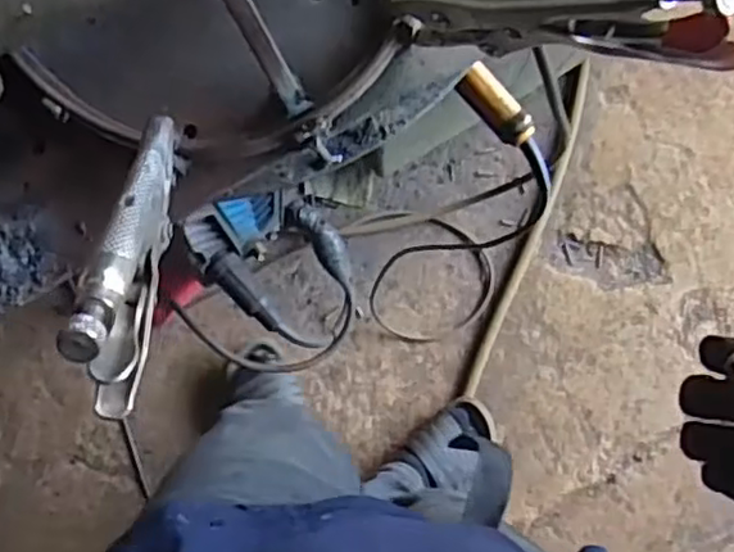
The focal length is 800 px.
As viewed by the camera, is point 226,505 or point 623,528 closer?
point 226,505

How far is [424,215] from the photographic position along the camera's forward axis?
126.8cm

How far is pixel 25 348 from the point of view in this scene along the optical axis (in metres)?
1.237

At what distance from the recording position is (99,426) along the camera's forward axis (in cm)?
122.6

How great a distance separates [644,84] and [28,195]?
1.085 metres

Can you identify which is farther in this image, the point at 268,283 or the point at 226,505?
the point at 268,283

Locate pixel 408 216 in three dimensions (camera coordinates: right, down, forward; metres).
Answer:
(0.066, -0.093, 1.260)

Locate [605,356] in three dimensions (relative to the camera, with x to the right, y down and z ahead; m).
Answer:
(0.372, 0.125, 1.241)

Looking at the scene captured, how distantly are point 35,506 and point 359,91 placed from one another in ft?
3.462

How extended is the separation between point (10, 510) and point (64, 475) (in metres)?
0.099

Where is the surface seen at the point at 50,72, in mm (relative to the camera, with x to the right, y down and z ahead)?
(-160, -103, 414)

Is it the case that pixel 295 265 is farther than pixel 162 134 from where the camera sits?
Yes

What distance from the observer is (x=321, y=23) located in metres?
0.420

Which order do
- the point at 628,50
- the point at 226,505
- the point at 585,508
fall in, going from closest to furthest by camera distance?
the point at 628,50 → the point at 226,505 → the point at 585,508

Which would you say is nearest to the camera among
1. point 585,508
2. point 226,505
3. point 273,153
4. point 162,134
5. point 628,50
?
point 628,50

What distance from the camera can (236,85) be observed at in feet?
1.372

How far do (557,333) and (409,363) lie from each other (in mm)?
234

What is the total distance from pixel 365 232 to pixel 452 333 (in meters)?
0.207

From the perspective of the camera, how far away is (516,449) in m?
1.230

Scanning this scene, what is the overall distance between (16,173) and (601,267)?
1000mm

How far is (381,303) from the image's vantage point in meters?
1.244

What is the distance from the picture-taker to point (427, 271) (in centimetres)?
124.2

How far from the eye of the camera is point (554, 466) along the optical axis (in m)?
1.224
